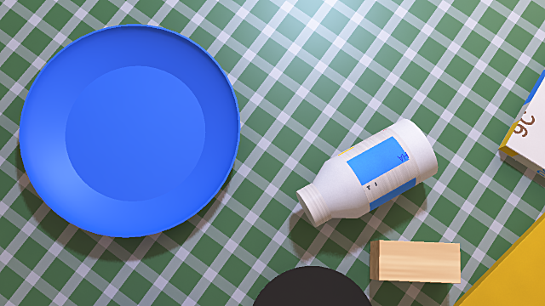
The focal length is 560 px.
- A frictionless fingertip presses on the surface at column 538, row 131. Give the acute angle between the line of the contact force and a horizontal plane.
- 90 degrees
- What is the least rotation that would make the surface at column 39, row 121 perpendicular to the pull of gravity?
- 32 degrees
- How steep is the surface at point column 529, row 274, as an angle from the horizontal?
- 0 degrees
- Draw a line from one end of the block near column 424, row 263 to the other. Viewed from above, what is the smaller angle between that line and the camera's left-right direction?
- 2 degrees
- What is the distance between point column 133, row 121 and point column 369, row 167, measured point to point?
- 18.7 cm
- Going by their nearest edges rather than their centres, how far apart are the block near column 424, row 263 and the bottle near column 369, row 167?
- 2.1 cm
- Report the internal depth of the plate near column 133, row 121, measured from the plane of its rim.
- 1.8 cm
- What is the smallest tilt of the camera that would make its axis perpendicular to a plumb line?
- 79 degrees
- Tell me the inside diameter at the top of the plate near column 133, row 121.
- 16.3 cm
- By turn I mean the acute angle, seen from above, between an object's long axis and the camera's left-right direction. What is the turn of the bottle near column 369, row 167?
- 29 degrees
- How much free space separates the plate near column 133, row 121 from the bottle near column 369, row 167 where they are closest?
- 5.1 cm
